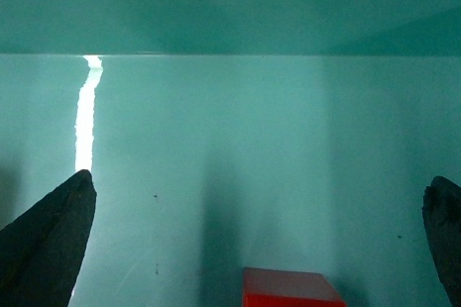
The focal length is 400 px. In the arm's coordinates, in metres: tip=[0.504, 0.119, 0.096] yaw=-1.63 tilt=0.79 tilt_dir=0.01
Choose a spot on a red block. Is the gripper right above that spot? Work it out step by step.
Red block: pixel (293, 297)
Where the gripper would land: (256, 194)
Offset right in the picture ≈ 0.011 m
Offset up in the picture ≈ -0.030 m
Picture right, in the arm's axes = (cos(yaw), sin(yaw)) = (cos(-1.63), sin(-1.63)) = (-0.059, -0.998)
Picture up, in the arm's axes = (-sin(yaw), cos(yaw)) = (0.998, -0.059)
Move = offset right × picture right + offset up × picture up = 0.011 × (-0.059, -0.998) + (-0.030) × (0.998, -0.059) = (-0.031, -0.009) m
Target = tip + move = (0.504, 0.119) + (-0.031, -0.009) = (0.473, 0.110) m
Distance to move = √((-0.031)² + (-0.009)²) = 0.032 m
Lined up (within 0.02 m)? 0.032 ≥ 0.02, so no
